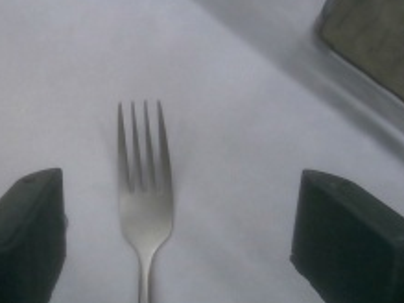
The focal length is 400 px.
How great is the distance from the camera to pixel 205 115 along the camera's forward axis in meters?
0.188

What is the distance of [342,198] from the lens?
8.8 centimetres

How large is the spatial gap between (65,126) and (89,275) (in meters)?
0.070

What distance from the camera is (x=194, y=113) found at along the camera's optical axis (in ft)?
0.616

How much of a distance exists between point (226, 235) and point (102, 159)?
65 mm

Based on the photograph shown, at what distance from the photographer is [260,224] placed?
17.7cm

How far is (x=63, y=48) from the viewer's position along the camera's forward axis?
193 millimetres

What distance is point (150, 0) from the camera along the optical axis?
0.659ft

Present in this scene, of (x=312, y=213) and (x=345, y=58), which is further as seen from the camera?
(x=345, y=58)

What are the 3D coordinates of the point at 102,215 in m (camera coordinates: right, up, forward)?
(-0.045, -0.029, 0.175)

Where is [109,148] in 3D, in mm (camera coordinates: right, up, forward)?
(-43, 1, 183)

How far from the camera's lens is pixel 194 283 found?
170mm

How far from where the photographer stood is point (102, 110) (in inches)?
7.35

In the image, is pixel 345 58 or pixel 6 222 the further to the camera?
pixel 345 58

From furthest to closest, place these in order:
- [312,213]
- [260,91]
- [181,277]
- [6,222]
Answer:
[260,91] → [181,277] → [312,213] → [6,222]

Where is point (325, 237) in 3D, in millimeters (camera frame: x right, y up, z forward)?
(27, -19, 92)

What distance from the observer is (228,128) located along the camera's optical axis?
18.7 centimetres

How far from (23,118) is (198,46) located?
0.091 m

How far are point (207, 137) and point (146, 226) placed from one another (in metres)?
0.048

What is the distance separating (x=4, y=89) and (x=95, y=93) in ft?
0.151

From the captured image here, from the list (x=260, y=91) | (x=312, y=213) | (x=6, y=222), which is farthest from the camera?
(x=260, y=91)

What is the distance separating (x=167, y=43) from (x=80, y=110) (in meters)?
0.053

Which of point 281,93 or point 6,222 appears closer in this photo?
point 6,222
